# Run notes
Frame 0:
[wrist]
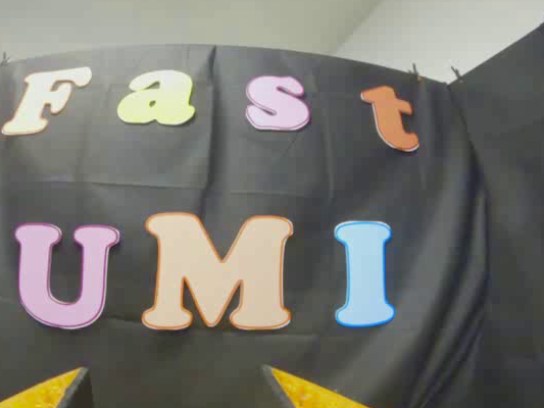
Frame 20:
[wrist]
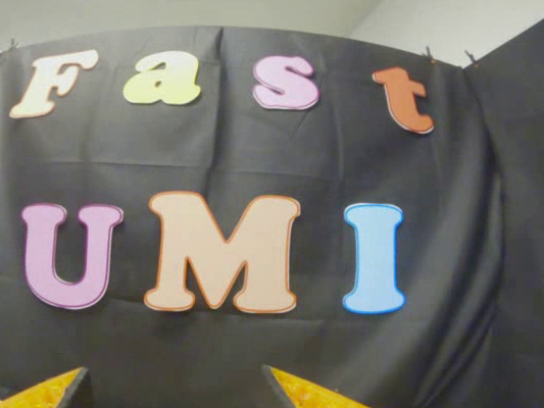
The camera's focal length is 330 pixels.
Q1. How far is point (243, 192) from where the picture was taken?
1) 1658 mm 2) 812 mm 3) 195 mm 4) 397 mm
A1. 2)

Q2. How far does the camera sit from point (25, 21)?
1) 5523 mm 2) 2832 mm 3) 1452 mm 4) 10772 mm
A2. 3)

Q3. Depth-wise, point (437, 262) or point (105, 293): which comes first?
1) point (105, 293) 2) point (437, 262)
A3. 1)

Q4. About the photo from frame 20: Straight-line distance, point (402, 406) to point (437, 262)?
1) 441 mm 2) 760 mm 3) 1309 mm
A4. 1)

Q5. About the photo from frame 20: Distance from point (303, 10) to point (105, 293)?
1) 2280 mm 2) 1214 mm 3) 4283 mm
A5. 1)

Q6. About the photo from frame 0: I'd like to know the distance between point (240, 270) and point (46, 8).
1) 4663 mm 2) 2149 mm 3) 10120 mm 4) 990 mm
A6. 2)

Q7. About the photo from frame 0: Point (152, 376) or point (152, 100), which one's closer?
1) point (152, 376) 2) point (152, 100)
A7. 1)

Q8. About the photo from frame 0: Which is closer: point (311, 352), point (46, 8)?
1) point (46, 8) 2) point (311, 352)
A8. 2)

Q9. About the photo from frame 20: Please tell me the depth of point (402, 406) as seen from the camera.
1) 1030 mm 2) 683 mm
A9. 2)

